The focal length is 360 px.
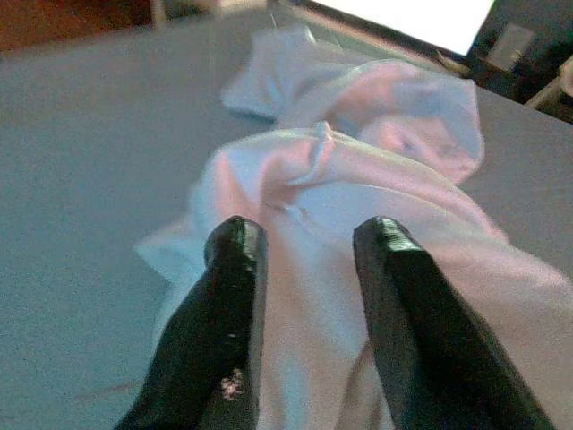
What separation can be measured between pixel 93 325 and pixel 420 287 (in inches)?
6.63

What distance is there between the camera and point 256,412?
6.6 centimetres

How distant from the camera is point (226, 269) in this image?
73mm

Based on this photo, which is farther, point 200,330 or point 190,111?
point 190,111

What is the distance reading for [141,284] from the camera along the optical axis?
0.20 metres

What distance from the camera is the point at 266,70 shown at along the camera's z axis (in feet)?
1.22

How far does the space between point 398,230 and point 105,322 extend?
15.6cm

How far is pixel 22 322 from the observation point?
17.2 cm

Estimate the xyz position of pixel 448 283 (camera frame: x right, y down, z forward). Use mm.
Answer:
(32, 14, 71)

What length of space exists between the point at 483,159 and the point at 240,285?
410 mm

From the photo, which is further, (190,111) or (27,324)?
(190,111)

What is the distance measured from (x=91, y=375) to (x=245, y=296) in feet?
0.46

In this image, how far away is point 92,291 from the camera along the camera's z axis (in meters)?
0.19

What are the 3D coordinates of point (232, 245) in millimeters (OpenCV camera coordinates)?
(-12, 8, 82)

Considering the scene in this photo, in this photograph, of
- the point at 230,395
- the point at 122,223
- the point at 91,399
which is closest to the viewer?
the point at 230,395

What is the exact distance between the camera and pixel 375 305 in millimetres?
83

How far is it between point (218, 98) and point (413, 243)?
0.972ft

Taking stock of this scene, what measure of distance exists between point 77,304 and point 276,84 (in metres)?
0.27

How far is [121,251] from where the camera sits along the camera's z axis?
0.676 ft

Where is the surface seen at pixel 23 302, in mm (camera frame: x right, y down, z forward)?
(-129, 45, 178)

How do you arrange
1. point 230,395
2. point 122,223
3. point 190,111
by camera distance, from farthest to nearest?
1. point 190,111
2. point 122,223
3. point 230,395

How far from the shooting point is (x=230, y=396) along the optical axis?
57 millimetres

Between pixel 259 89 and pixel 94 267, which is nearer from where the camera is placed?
pixel 94 267
